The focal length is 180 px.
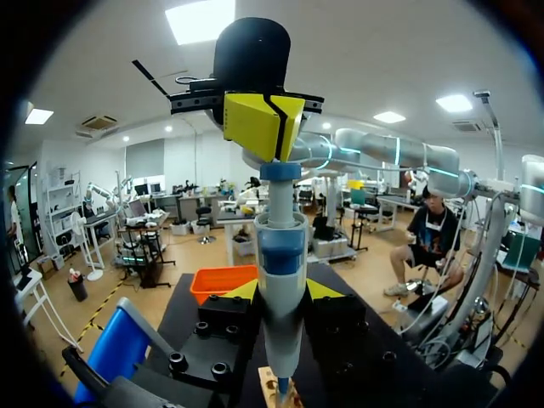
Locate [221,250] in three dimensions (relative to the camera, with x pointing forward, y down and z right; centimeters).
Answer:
(279.5, 61.5, -96.2)

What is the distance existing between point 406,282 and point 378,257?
2.386 feet

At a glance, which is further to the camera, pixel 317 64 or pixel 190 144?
pixel 190 144

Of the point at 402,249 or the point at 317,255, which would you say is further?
the point at 317,255

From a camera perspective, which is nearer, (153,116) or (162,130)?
(153,116)

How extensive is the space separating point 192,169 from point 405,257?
17.889ft

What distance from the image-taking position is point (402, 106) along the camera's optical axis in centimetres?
256.0

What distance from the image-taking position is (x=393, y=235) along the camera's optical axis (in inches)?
126.80

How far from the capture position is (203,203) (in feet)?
13.288

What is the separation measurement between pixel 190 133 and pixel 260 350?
218.17 inches

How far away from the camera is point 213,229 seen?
3.852 m

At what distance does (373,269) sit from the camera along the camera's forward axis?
6.847 ft

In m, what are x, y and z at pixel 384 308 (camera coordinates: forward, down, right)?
(1.341, 0.914, 0.996)

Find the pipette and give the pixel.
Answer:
(280, 246)

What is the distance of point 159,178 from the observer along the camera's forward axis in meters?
4.647

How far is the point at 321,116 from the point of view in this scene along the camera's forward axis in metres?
3.786

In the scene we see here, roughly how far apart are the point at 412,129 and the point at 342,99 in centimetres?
287.1

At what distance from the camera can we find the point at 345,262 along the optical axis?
232.6cm
